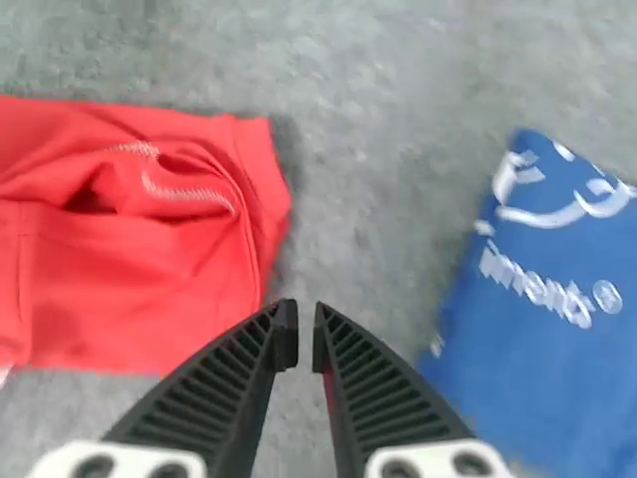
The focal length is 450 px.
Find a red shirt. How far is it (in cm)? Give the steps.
Pixel: (120, 259)
Edges: (141, 372), (146, 108)
Size in pixels = √((146 − 141)² + (372 − 108)²) = 264 px
True size ≈ 13.4 cm
Depth = focal length × true size / size in pixels = 450 × 13.4 / 264 = 22.8 cm
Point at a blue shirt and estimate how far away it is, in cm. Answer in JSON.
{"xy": [547, 330], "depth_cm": 24.6}
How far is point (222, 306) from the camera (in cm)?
22.6
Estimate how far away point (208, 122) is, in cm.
23.2
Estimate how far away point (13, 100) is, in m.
0.223
